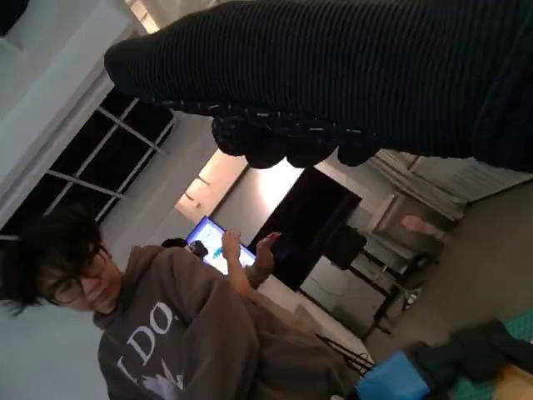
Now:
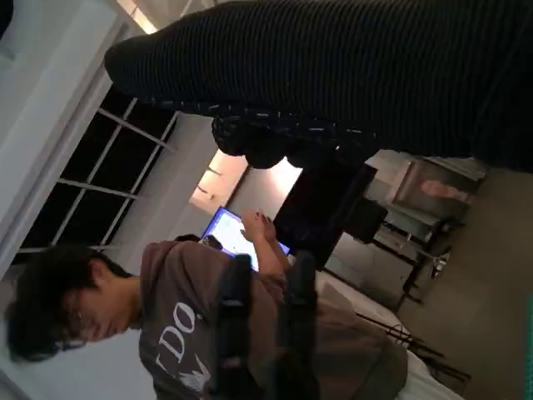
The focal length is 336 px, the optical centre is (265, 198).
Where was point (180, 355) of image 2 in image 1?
[146, 357]
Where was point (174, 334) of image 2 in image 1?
[146, 334]
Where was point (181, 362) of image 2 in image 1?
[146, 365]
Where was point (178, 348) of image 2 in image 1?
[146, 350]
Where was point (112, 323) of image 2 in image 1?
moved
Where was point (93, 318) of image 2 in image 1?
moved
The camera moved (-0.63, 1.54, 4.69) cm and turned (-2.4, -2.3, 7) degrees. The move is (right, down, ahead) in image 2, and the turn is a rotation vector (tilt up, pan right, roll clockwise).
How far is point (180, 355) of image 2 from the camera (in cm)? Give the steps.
Same point in image 1: (146, 357)
Lens distortion: small
Corrected for the turn = (146, 357) rotated by (2.4, 2.3, -7) degrees = (182, 350)
Parallax in y = 350 - 355 = -5 px, too small to triangulate
Estimated depth ≈ 63.8 cm
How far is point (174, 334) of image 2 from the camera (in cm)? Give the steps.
Same point in image 1: (146, 334)
Lens distortion: small
Corrected for the turn = (146, 334) rotated by (2.4, 2.3, -7) degrees = (179, 329)
Parallax in x = 179 - 174 = 5 px, too small to triangulate
Estimated depth ≈ 64.2 cm
